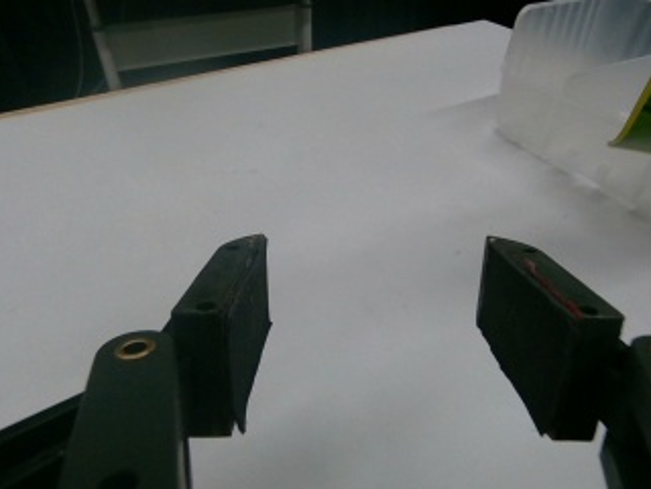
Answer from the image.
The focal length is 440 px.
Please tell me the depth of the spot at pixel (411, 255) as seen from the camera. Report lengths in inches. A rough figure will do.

10 inches.

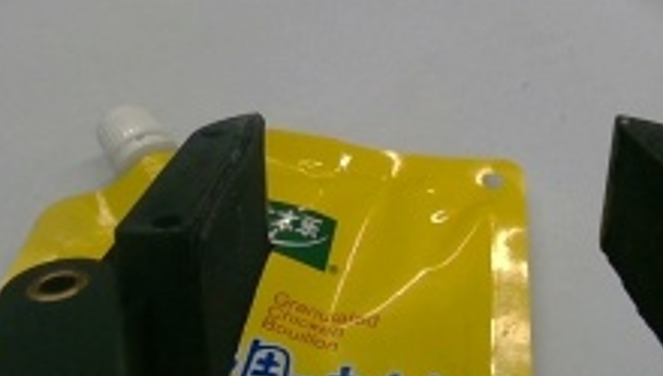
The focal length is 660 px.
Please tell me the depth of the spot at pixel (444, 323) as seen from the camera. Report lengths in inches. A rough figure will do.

7 inches.

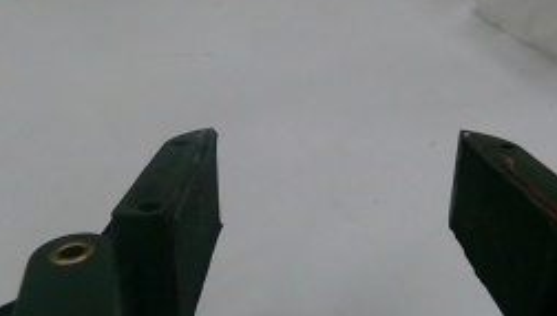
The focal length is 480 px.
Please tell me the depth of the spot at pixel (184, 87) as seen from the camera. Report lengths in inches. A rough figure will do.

11 inches.

